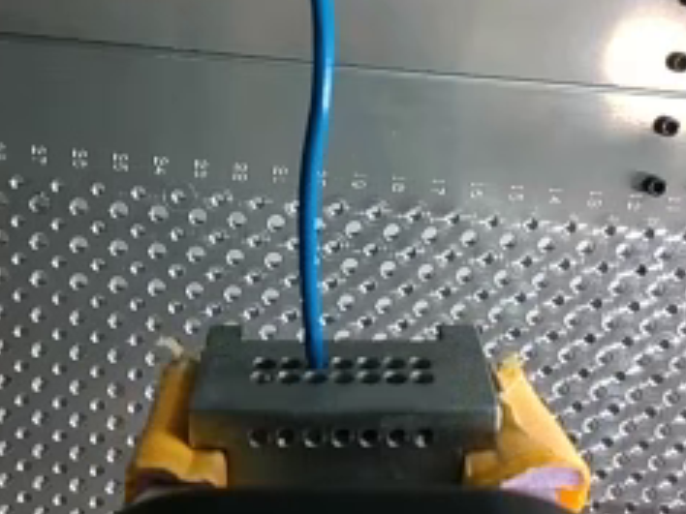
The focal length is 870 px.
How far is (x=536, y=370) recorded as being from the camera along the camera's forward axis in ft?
1.553

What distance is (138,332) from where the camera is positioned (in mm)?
461

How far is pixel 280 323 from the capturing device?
46.2 centimetres

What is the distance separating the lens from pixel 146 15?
415 millimetres

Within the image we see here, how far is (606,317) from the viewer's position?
46.6 centimetres

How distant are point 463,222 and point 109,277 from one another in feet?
0.608

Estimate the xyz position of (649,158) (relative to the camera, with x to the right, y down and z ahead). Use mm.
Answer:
(153, -49, 441)

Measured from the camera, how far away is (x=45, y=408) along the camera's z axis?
47.2cm

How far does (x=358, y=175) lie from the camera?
44.0 centimetres

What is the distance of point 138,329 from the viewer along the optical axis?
460mm

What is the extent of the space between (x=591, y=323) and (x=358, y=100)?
0.171 m

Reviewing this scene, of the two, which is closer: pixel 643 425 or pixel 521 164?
pixel 521 164

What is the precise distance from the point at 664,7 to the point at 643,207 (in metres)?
0.097

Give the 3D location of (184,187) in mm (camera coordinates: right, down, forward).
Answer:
(-80, -35, 439)

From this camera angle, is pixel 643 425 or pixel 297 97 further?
pixel 643 425

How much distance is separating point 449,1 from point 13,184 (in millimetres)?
231

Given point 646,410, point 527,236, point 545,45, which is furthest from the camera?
point 646,410

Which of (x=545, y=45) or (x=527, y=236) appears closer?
(x=545, y=45)

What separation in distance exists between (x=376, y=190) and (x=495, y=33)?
0.094 metres

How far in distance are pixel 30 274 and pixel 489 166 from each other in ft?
0.792

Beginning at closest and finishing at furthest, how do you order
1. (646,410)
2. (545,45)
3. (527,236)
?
(545,45) < (527,236) < (646,410)

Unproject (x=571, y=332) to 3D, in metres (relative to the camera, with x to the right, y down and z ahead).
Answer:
(0.121, 0.040, 0.467)

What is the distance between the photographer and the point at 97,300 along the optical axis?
457mm
